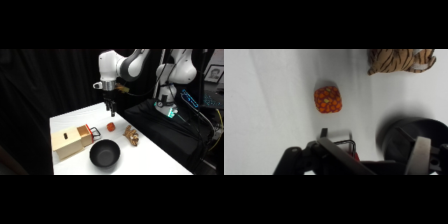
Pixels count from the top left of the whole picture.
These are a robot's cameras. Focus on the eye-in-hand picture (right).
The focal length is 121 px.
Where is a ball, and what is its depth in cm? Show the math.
Location: (328, 99)
Opposite edges: (314, 99), (341, 99)
Size in the image = 341 − 314 = 27 px
Actual size ≈ 6.0 cm
Depth = focal length × actual size / size in the image = 121 × 6.0 / 27 = 26.9 cm
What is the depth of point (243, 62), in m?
0.27
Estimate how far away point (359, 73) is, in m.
0.30
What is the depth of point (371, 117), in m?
0.33
